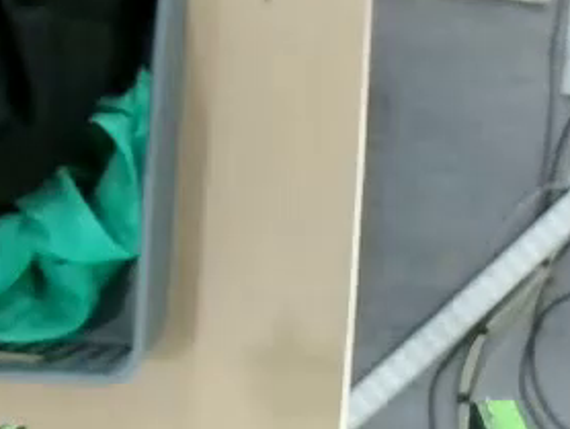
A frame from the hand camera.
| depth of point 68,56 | 14.4 inches |
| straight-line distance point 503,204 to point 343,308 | 40.3 inches |
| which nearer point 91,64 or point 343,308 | point 91,64 |
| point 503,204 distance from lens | 56.8 inches |
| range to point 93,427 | 19.5 inches |
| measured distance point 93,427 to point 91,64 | 10.2 inches |
